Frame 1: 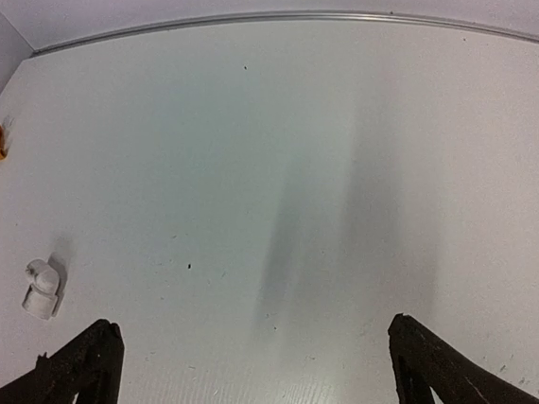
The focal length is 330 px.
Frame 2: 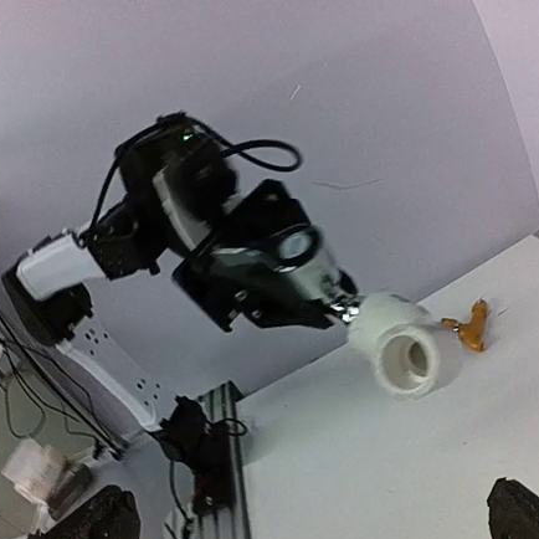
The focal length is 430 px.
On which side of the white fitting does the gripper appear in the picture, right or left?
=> Left
